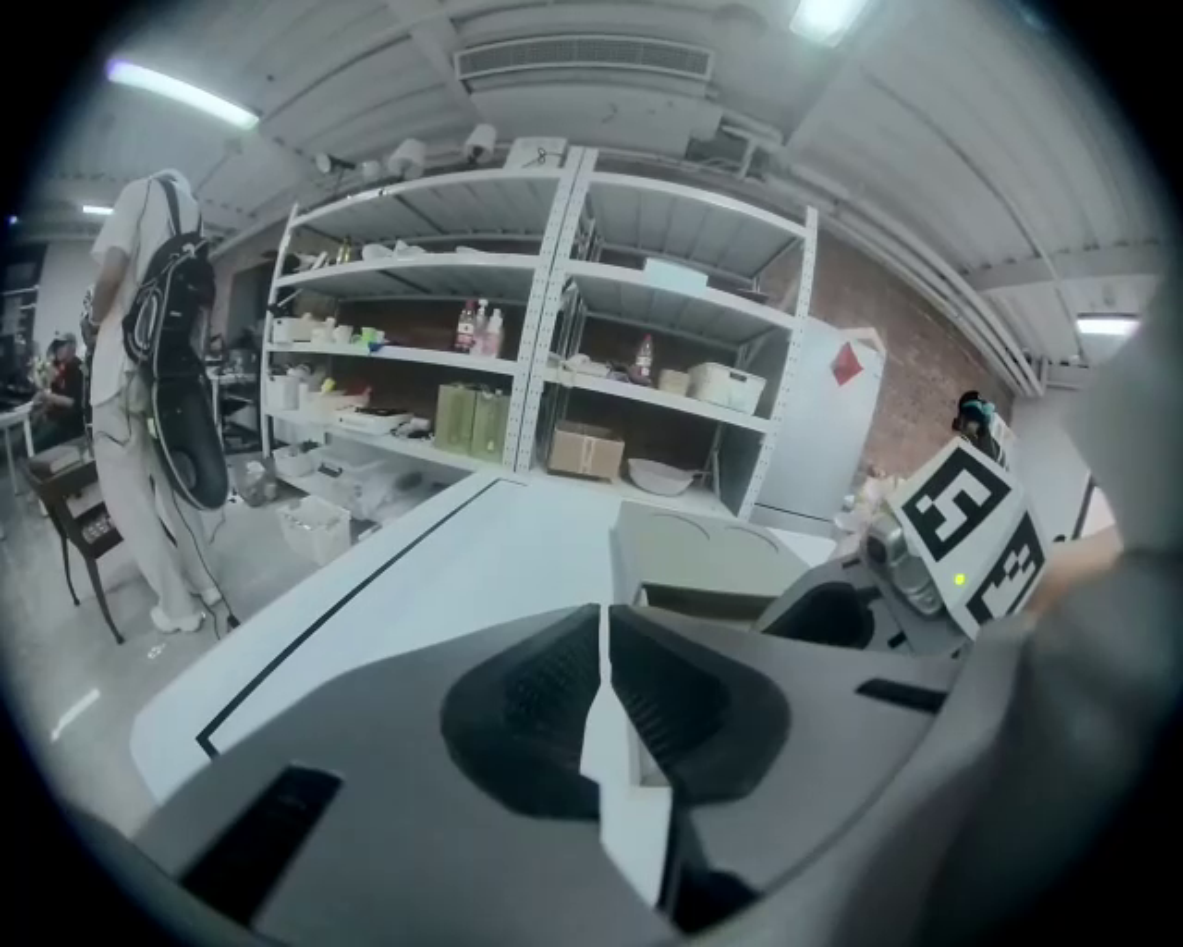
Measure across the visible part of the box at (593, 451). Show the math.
Physical span ~ 28.0 cm
Endpoints: (552, 445), (622, 456)
Span in the image = sqrt((622 - 552)**2 + (456 - 445)**2) = 71 px
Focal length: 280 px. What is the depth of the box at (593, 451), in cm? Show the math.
Depth = focal length * physical span / span in the image = 280 * 28.0 / 71 = 110.4 cm
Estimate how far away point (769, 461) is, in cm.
106.9
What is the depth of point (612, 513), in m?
0.471
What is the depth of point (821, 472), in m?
1.054
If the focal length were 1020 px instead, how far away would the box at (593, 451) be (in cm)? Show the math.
Depth = focal length * physical span / span in the image = 1020 * 28.0 / 71 = 402.3 cm
